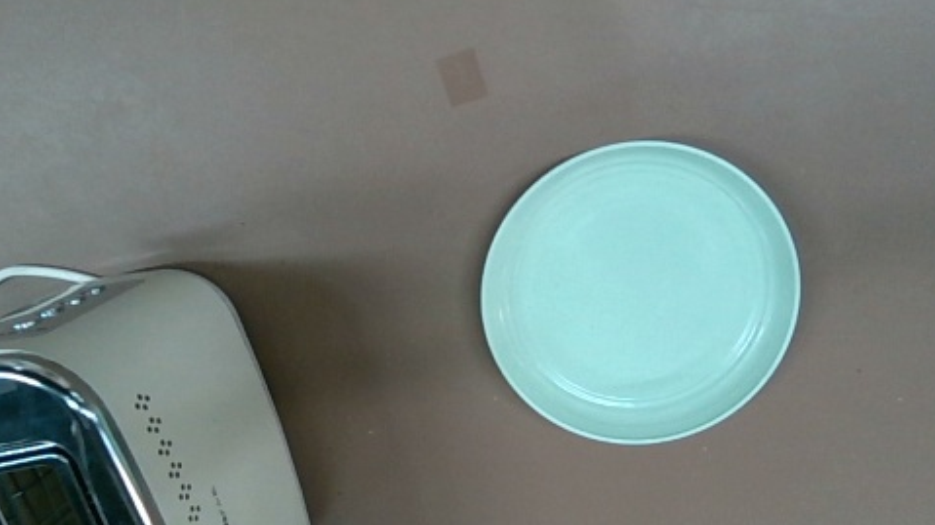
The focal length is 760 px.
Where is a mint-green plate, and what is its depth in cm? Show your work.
Location: (639, 293)
Endpoints: (481, 292), (801, 292)
Apparent span = 801 - 481 = 320 px
Real span: about 20.2 cm
Distance = focal length * real span / apparent span = 760 * 20.2 / 320 = 48.0 cm
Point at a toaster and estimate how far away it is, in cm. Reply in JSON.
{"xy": [202, 424], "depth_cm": 42.2}
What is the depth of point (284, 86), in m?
0.468
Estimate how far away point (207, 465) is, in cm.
41.7
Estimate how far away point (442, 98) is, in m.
0.466
